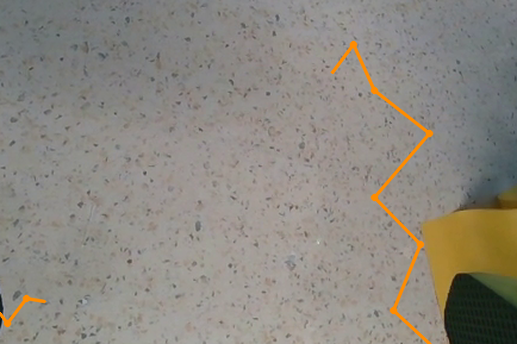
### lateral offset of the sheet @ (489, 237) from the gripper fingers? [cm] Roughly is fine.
19 cm right

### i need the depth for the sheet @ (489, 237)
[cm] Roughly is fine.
Around 32 cm

